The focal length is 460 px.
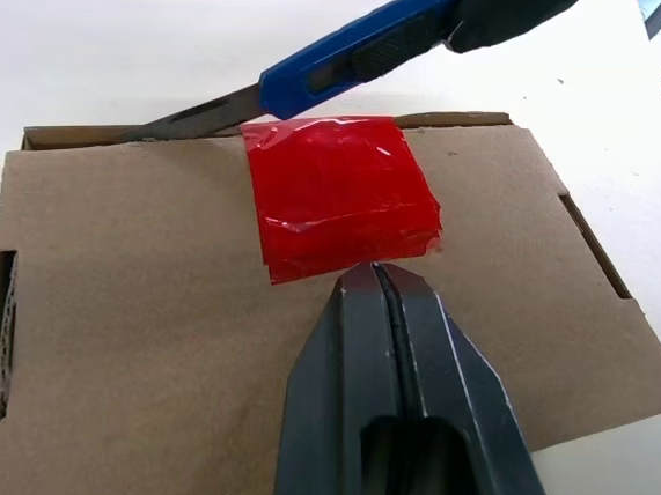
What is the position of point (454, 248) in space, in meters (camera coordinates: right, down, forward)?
(0.030, 0.000, 0.111)

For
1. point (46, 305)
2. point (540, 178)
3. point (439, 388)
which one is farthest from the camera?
point (540, 178)

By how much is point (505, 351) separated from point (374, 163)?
5.5cm

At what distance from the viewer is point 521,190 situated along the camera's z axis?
129 millimetres

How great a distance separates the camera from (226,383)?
0.085 metres

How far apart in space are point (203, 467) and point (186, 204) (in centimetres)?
5.6

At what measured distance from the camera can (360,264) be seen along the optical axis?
10.1 cm

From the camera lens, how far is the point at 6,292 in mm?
90

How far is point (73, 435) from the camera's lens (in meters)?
0.078

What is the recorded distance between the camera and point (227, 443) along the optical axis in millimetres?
80

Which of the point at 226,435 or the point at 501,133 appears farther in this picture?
the point at 501,133

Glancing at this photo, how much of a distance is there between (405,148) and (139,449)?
92 millimetres

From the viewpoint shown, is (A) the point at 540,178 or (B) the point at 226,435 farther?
(A) the point at 540,178

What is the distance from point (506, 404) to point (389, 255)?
0.050 metres

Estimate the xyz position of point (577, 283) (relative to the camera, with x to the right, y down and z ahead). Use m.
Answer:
(0.062, 0.009, 0.113)

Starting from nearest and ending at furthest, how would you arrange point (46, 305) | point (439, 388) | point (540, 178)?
point (439, 388) < point (46, 305) < point (540, 178)

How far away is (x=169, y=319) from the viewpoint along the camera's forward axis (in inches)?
3.55

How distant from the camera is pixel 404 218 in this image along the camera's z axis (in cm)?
10.8

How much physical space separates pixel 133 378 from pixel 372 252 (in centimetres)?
5.5

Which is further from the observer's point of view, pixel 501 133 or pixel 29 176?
pixel 501 133

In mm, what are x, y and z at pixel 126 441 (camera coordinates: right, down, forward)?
(-35, 33, 78)

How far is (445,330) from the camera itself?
0.072 meters

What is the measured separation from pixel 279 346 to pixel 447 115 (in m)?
0.095
